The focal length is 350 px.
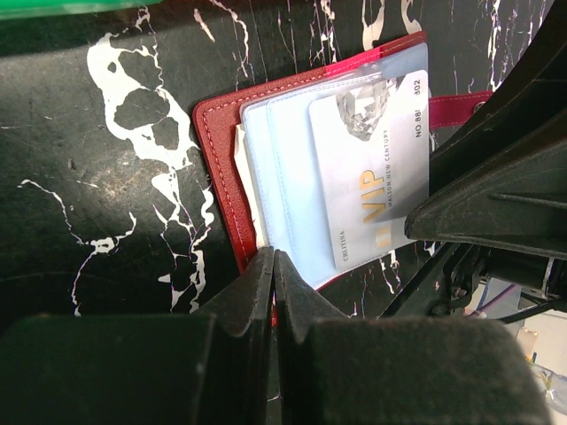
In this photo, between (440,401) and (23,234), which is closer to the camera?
(440,401)

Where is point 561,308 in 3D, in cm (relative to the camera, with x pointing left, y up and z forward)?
(-26.2, -8.6, 31.6)

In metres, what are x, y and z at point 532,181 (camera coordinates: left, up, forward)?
(-0.103, 0.014, 0.138)

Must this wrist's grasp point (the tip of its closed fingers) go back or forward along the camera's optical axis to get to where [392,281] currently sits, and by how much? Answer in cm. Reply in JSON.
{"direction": "forward", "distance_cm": 9.9}

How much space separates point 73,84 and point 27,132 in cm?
1.7

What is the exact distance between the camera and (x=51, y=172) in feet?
0.304

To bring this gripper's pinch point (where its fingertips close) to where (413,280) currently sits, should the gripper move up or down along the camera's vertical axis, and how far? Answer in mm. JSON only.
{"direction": "down", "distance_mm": 36}

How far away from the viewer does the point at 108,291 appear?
11.0 centimetres

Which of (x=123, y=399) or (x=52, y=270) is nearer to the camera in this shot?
(x=123, y=399)

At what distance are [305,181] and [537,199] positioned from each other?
9.5 centimetres

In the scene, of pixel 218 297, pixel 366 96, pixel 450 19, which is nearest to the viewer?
pixel 218 297

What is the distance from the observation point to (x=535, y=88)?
15.0 cm

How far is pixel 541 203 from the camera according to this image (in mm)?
141

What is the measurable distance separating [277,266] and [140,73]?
7.4cm

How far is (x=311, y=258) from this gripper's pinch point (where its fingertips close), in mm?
22

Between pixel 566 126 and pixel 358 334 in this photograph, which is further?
pixel 566 126

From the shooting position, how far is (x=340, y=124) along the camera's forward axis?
14.2cm

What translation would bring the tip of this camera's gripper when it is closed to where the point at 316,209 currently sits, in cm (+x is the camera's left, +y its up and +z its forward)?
(-1.9, 2.1, 0.4)

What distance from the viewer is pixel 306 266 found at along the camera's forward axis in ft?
0.535

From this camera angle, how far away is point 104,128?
0.100m

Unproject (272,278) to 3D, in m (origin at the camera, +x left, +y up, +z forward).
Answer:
(0.001, -0.020, 0.111)

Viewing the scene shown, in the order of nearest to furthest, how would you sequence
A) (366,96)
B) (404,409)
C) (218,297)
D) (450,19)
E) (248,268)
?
(404,409) → (218,297) → (248,268) → (366,96) → (450,19)

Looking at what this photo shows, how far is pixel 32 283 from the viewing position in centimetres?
9.5

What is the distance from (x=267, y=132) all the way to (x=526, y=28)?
362 millimetres

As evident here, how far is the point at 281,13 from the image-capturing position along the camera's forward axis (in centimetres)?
13.4

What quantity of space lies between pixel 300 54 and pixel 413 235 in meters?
0.092

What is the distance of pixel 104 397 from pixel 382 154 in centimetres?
14.4
